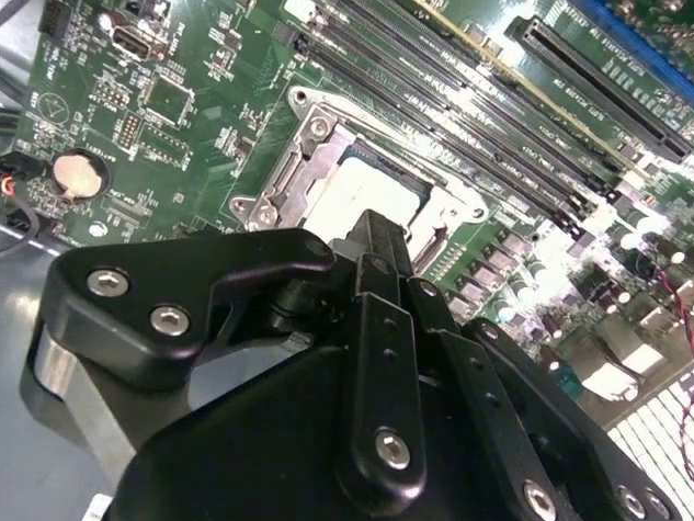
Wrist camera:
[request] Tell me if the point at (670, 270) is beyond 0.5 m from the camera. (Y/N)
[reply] N
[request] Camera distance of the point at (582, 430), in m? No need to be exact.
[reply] 0.09 m
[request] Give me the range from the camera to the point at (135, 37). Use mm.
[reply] 156 mm
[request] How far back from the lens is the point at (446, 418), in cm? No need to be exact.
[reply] 8 cm
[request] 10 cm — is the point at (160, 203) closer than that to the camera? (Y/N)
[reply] N
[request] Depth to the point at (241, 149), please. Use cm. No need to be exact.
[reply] 19 cm
